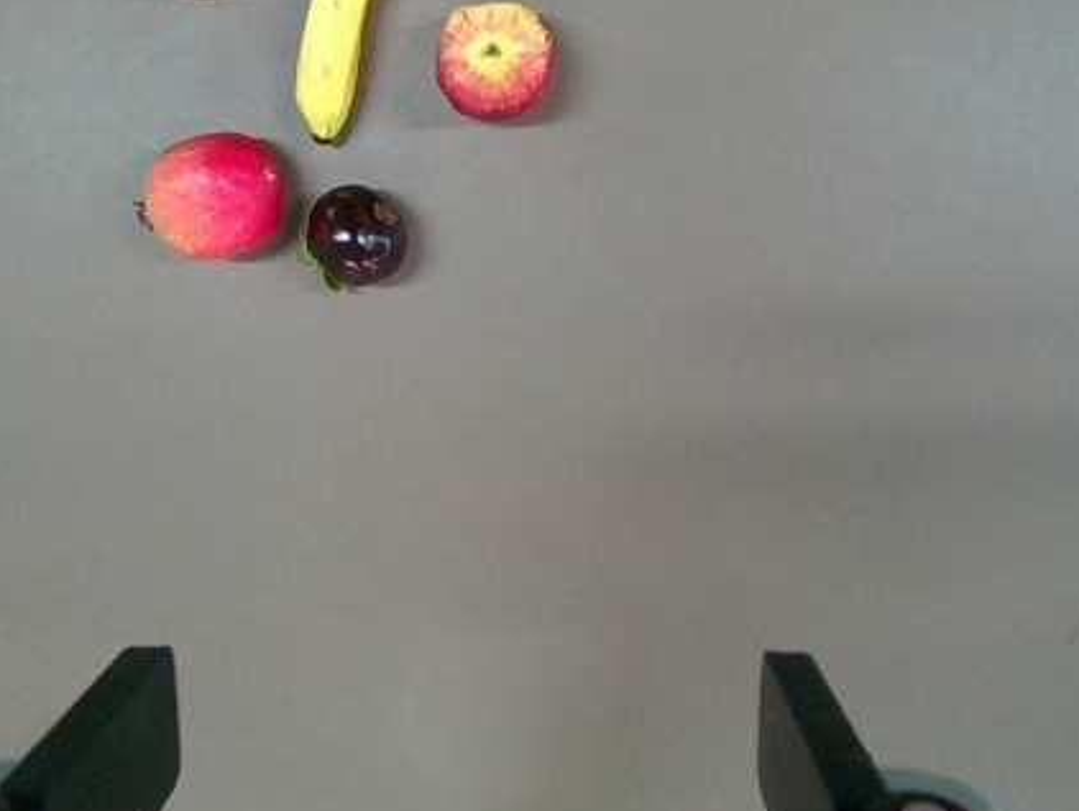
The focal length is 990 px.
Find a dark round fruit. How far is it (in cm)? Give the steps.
Position in the image: (354, 226)
Edges: (357, 185), (357, 285)
Apparent span = 285 - 185 = 100 px
Real span: about 5.9 cm
Depth = focal length * real span / apparent span = 990 * 5.9 / 100 = 58.4 cm
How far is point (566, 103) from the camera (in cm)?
61.5
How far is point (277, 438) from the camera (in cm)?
64.9
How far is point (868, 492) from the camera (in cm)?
64.2
